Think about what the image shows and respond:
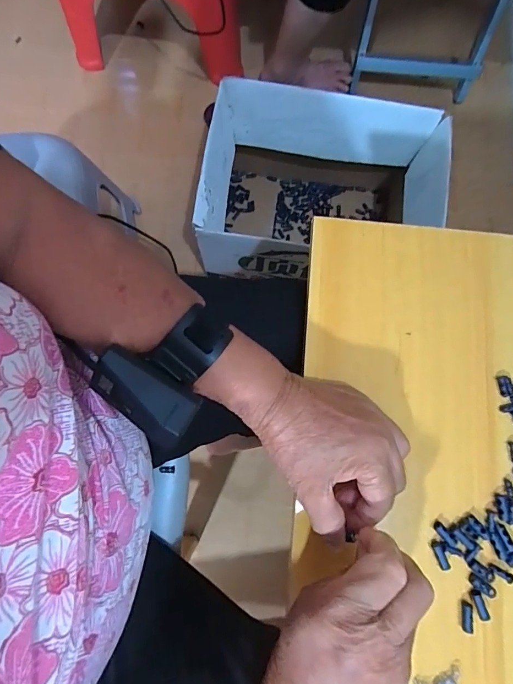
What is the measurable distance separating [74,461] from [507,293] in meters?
0.369

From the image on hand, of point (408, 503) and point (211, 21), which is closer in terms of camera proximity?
point (408, 503)

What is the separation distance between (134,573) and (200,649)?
130 mm

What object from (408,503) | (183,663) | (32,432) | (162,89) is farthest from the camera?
(162,89)

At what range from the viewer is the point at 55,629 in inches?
8.24

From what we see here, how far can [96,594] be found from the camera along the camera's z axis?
26.1 centimetres

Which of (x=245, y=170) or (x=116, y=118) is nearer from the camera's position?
(x=245, y=170)

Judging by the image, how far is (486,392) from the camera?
0.348 meters

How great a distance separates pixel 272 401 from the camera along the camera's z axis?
0.909 ft

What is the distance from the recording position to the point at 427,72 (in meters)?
0.906

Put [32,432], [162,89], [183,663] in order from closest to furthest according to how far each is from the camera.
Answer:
[32,432] < [183,663] < [162,89]

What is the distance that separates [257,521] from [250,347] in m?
0.601

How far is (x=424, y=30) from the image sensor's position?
0.963 m

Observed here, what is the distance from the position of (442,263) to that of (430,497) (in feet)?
0.657

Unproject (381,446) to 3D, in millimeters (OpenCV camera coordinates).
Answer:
(84, 69, 274)

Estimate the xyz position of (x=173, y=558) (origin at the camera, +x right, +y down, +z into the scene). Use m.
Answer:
(-0.087, 0.223, 0.428)

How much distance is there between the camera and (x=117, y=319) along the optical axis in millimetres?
244

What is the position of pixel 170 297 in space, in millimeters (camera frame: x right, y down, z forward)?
(-58, -31, 258)

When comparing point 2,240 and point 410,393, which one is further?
point 410,393

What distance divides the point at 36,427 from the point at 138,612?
289 mm

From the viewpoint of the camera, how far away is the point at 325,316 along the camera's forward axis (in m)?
0.350

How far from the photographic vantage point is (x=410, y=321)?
1.166 ft

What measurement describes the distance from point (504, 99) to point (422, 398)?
1015 mm
